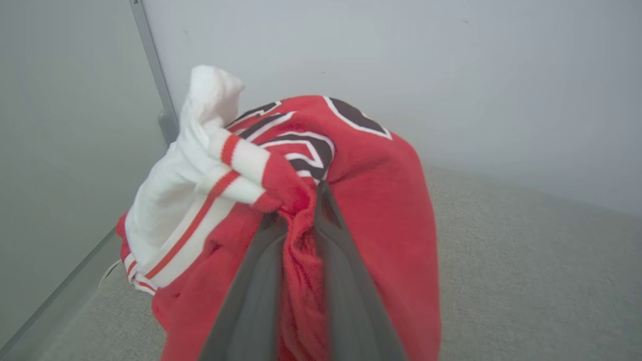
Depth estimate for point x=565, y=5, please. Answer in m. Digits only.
0.330
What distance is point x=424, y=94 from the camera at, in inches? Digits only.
18.4
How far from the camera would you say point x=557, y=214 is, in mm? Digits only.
319
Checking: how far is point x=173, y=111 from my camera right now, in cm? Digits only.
67.0
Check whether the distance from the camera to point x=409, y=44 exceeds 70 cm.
no
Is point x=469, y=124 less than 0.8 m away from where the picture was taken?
yes
